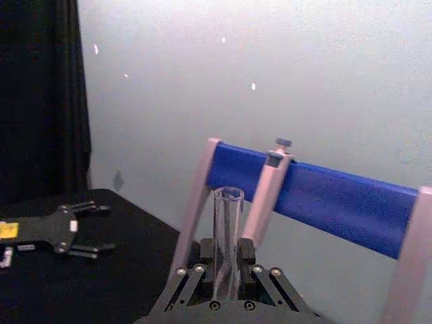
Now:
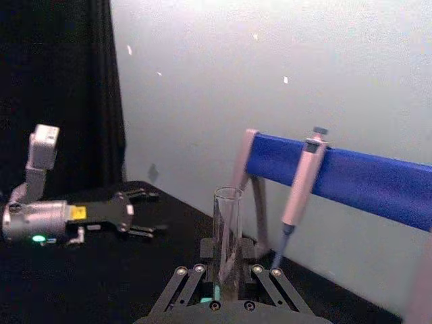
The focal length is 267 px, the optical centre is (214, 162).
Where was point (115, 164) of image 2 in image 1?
[79, 170]
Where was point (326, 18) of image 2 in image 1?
[294, 21]
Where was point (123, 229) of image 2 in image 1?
[61, 250]
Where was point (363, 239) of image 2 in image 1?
[331, 258]
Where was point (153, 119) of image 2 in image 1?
[119, 123]
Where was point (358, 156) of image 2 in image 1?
[323, 171]
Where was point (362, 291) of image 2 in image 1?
[330, 315]
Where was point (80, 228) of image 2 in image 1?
[8, 249]
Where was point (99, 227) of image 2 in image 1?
[33, 247]
